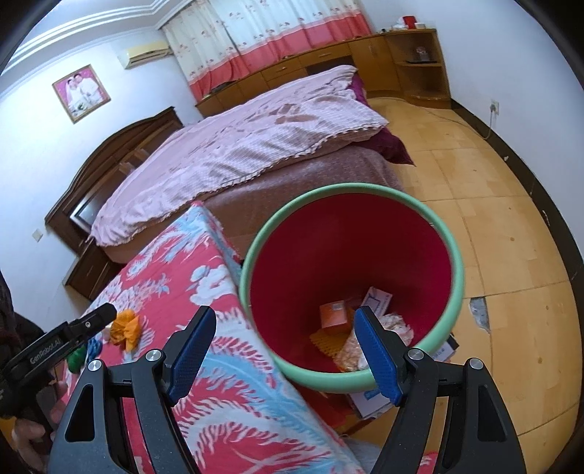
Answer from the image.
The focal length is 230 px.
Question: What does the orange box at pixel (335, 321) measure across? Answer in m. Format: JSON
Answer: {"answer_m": 0.047}

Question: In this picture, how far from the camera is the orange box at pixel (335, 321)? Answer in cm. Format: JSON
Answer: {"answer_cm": 34.9}

